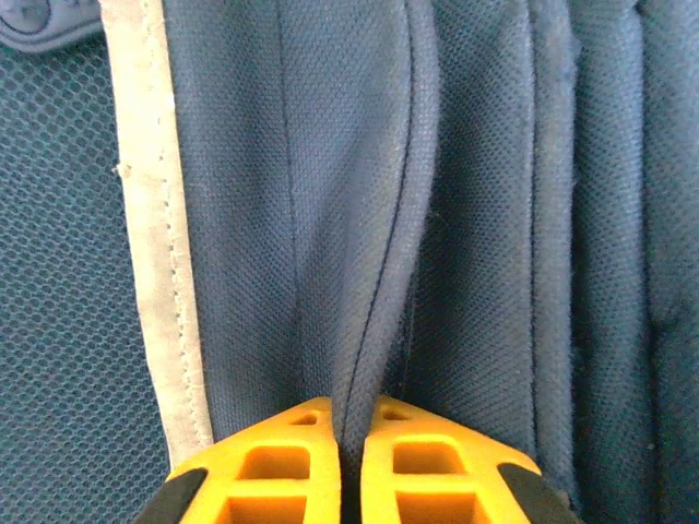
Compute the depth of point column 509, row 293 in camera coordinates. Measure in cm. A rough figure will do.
8 cm

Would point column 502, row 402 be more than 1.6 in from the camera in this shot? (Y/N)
Y

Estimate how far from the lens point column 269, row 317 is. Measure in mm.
101 mm

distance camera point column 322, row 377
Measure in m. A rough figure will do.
0.10 m

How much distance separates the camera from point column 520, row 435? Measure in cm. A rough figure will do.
8 cm

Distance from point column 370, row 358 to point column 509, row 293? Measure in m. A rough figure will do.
0.03 m

